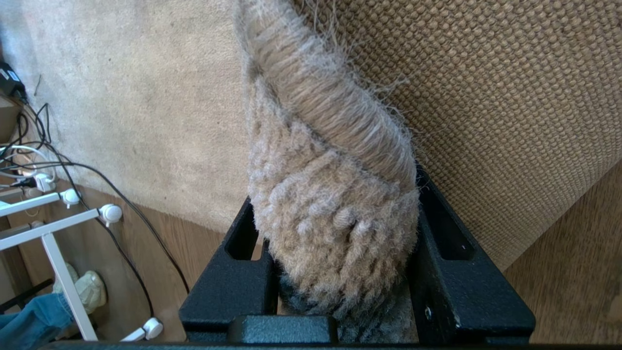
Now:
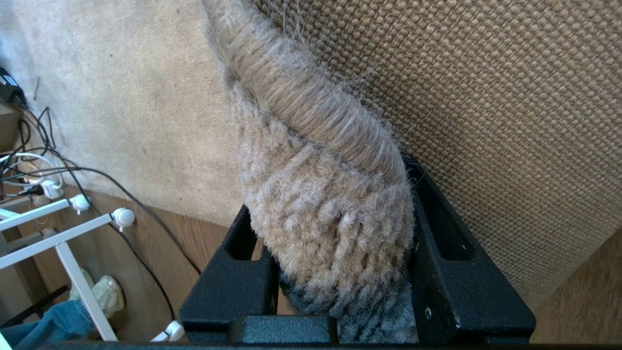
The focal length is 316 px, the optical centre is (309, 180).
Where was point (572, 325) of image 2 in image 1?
out of view
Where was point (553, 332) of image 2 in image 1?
out of view
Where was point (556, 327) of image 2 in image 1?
out of view
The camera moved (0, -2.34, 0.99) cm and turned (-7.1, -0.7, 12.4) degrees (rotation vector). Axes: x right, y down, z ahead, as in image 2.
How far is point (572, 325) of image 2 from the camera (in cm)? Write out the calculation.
Same point in image 1: out of view, so can't triangulate
Estimated depth: about 40.0 cm
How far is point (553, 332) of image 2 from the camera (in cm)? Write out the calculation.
Same point in image 1: out of view, so can't triangulate
Estimated depth: about 41.9 cm
